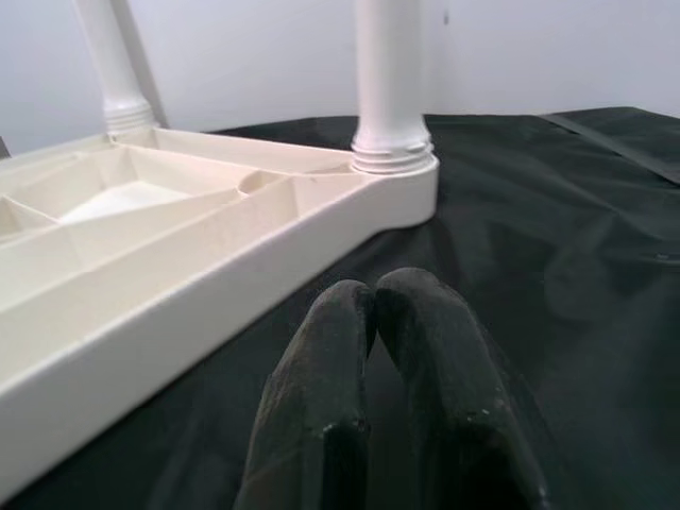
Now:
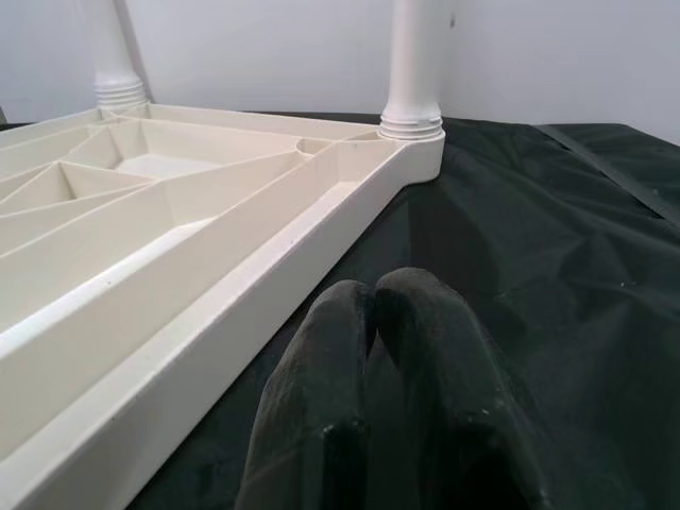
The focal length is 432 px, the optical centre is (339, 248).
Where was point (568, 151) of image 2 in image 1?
[577, 135]
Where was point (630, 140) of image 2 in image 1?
[639, 120]
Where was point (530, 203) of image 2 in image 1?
[546, 186]
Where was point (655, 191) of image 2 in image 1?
[673, 165]
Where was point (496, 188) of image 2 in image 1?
[509, 175]
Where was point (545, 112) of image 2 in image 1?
[549, 100]
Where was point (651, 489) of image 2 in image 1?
out of view
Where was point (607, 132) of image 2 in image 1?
[614, 114]
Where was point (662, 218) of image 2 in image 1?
out of view
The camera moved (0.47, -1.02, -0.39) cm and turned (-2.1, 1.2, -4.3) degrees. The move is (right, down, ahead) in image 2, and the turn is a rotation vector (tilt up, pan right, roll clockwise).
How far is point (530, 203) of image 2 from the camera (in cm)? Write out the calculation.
Match in image 1: (546, 186)
Lens distortion: small
With the camera's turn undone = (546, 186) rotated by (2.1, -1.2, 4.3) degrees = (541, 186)
Parallax in y = 186 - 203 = -17 px
Pixels from centre = 186 - 248 = -62 px
Depth = (focal length * move down - pixels from centre * move ahead) / parallax = (432 * (-1.02) - (-62) * (-0.39)) / (-17) = (-440.64 - 24.18) / (-17) = -464.82 / (-17) = 27.3 cm
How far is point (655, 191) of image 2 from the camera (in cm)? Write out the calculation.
Match in image 1: (673, 165)
Lens distortion: small
With the camera's turn undone = (673, 165) rotated by (2.1, -1.2, 4.3) degrees = (667, 175)
Parallax in y = 175 - 191 = -16 px
Pixels from centre = 175 - 248 = -73 px
Depth = (focal length * move down - pixels from centre * move ahead) / parallax = (432 * (-1.02) - (-73) * (-0.39)) / (-16) = (-440.64 - 28.47) / (-16) = -469.11 / (-16) = 29.3 cm
